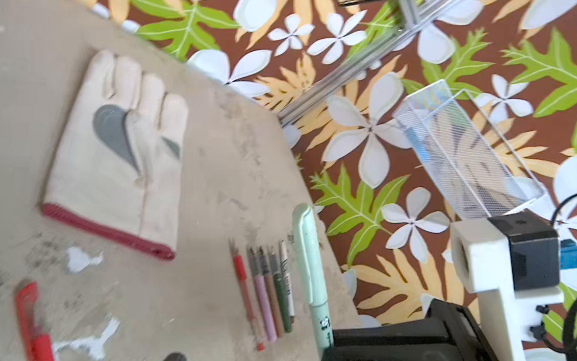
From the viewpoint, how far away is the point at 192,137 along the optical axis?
518mm

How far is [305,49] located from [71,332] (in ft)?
2.11

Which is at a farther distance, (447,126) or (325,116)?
(325,116)

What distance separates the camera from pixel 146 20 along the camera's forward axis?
0.55 meters

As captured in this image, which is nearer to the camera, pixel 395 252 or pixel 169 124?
pixel 169 124

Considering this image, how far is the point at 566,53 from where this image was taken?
2.074 ft

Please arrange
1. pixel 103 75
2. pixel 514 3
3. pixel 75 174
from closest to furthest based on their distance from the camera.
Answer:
pixel 75 174 → pixel 103 75 → pixel 514 3

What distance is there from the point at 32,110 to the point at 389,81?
2.301 feet

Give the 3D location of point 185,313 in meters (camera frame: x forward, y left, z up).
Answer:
(0.360, 0.105, -0.128)

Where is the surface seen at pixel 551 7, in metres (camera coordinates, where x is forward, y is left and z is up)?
(0.656, -0.525, 0.322)

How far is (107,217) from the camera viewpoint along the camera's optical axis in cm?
32.9

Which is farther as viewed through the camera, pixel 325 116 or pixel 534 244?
pixel 325 116

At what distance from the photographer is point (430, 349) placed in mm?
198

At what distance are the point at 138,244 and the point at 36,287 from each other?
9.5 cm

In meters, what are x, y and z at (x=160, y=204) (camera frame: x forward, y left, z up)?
(0.382, 0.139, -0.024)

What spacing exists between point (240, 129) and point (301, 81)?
264mm

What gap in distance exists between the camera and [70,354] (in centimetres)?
26.0

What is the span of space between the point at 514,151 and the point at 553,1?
29.2cm

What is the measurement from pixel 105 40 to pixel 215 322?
36.5cm

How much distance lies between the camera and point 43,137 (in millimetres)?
325

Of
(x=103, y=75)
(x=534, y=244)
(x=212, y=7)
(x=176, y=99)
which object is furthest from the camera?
(x=212, y=7)

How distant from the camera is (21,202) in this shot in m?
0.28

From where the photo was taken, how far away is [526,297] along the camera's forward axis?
0.17 meters
